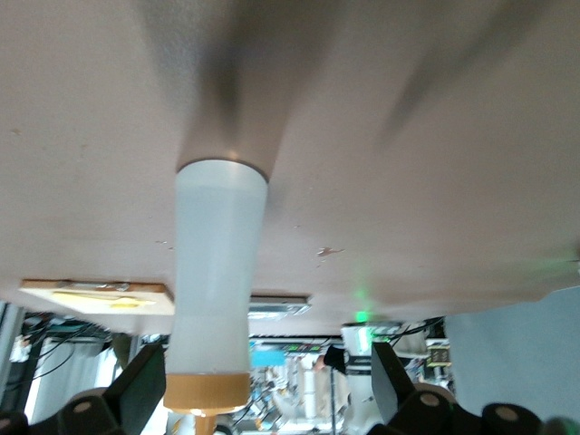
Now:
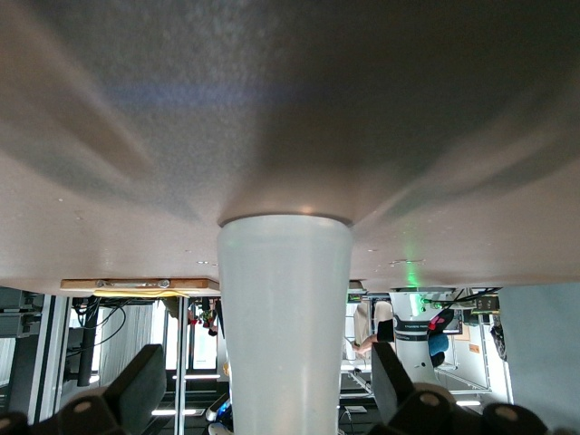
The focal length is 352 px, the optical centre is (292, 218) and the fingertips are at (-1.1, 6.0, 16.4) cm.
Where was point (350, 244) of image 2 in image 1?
[265, 198]
